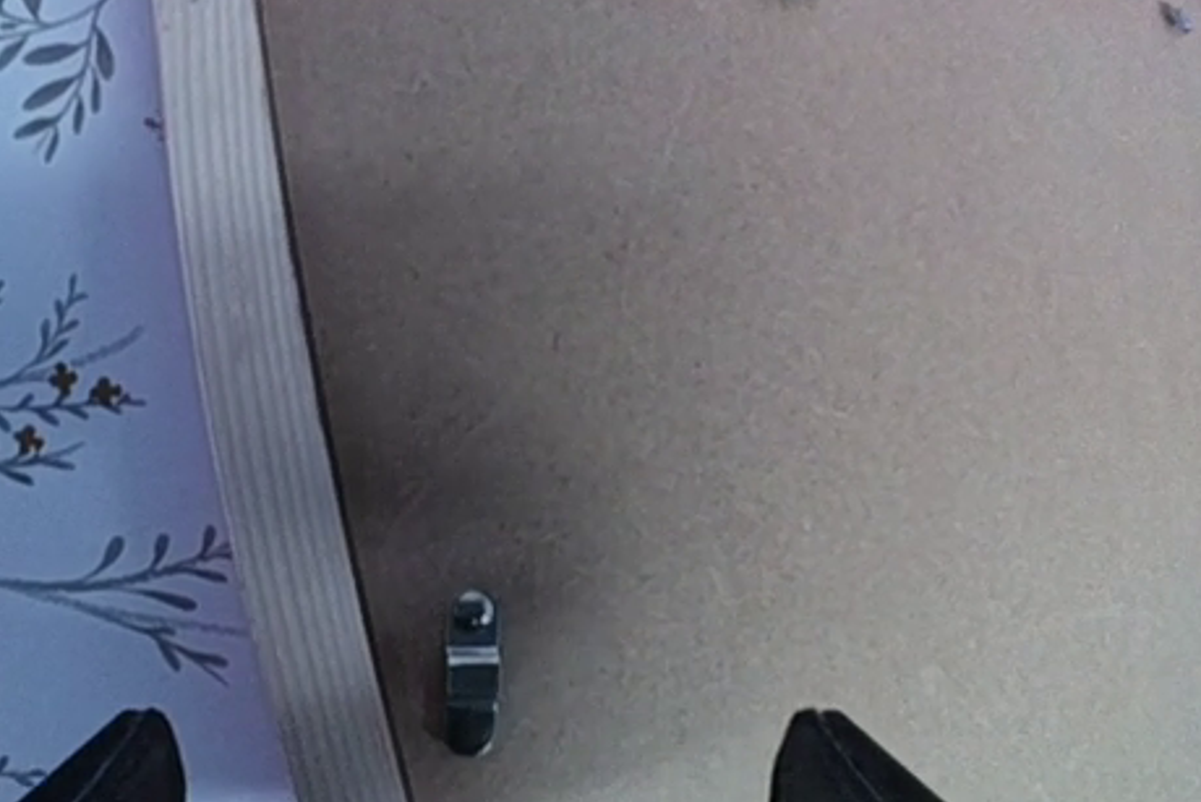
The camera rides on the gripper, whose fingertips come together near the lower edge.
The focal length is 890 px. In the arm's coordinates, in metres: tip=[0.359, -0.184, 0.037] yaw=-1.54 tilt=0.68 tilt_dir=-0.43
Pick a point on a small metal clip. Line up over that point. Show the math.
Small metal clip: pixel (471, 628)
Going straight down, the gripper lands at: (417, 703)
Offset right in the image: about 0.007 m
Offset up in the image: about 0.011 m
Image right, in the arm's axes = (cos(yaw), sin(yaw)) = (cos(-1.54), sin(-1.54)) = (0.031, -1.000)
Image up, in the arm's axes = (-sin(yaw), cos(yaw)) = (1.000, 0.031)
Move = offset right * image right + offset up * image up = 0.007 * (0.031, -1.000) + 0.011 * (1.000, 0.031) = (0.011, -0.007) m
New position = tip + move = (0.359, -0.184) + (0.011, -0.007) = (0.370, -0.191) m
Distance to move = sqrt(0.011^2 + (-0.007)^2) = 0.013 m
Already lined up (within 0.02 m)? 0.013 < 0.02, so yes
